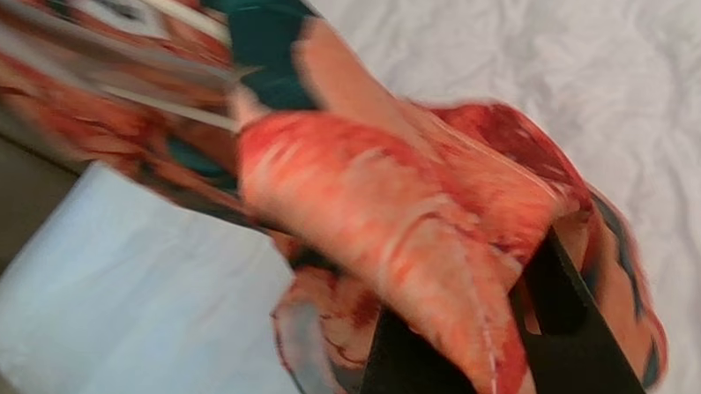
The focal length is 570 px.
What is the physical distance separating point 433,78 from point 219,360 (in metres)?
0.465

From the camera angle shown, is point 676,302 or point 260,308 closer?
point 676,302

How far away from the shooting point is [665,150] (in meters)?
0.645

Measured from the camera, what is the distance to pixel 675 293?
0.585 meters

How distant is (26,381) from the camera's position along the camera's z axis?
2.710ft

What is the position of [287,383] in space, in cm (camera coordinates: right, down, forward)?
(-7.3, 22.1, 69.1)

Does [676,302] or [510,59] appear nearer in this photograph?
[676,302]

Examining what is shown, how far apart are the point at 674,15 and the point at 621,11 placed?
0.069 m

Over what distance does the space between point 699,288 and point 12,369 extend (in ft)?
2.924

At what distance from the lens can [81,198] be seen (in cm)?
88.2

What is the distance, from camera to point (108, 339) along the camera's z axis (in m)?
0.793

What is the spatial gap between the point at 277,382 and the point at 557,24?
0.599 metres

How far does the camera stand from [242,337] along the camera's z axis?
73.2 cm

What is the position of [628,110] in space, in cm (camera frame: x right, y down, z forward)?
(35.2, -11.0, 68.0)

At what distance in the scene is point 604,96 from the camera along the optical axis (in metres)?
0.697

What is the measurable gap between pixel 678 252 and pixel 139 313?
0.677 m

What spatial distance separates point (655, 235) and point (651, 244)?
0.012 m

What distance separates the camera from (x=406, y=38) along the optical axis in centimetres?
82.5

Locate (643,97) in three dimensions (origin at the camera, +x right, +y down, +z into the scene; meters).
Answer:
(0.373, -0.127, 0.680)

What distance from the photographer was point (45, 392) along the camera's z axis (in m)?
0.811
